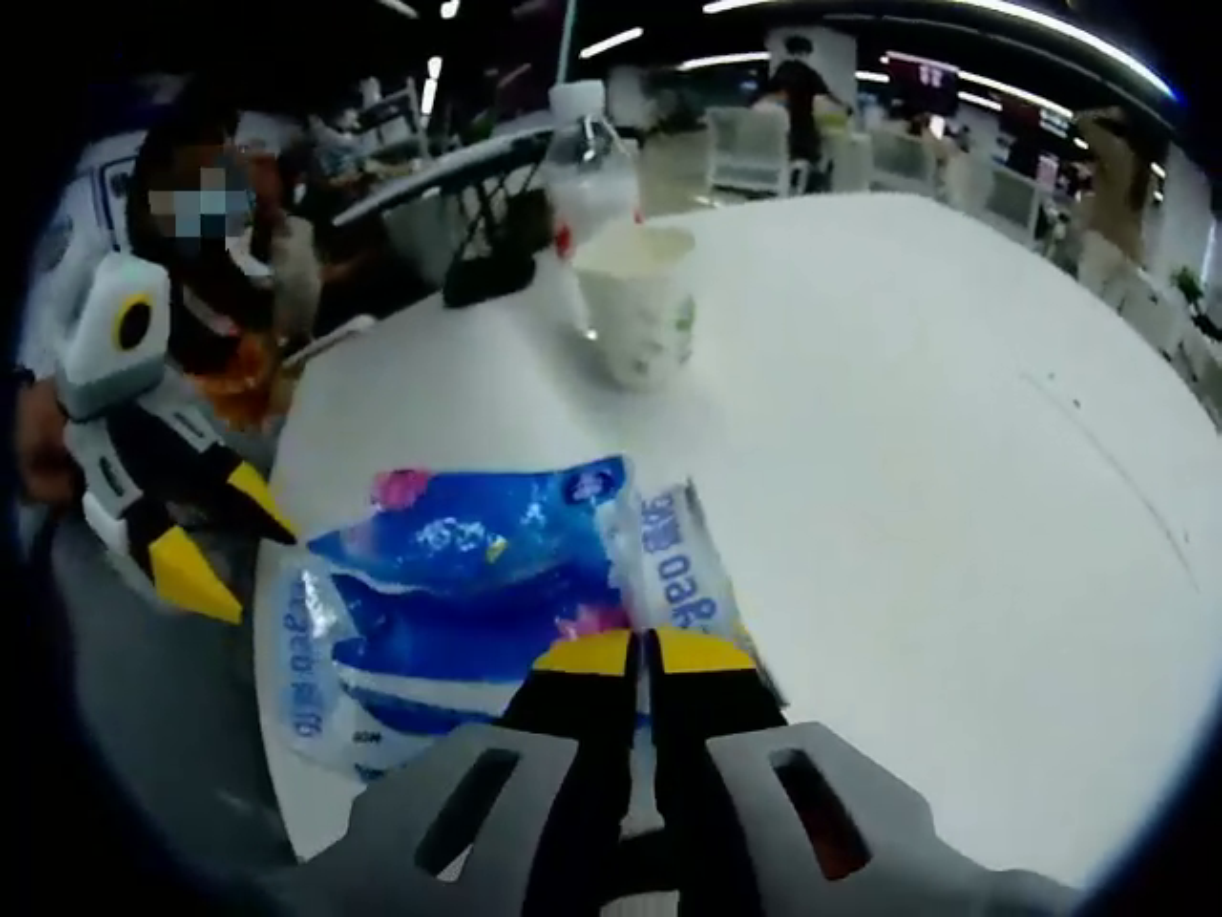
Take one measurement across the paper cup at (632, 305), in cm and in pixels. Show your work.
Real size ≈ 5.4 cm
Endpoints: (587, 305), (694, 305)
Size in the image = 694 - 587 = 107 px
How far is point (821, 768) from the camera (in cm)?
4.3
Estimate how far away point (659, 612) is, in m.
0.129
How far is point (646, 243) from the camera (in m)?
0.207
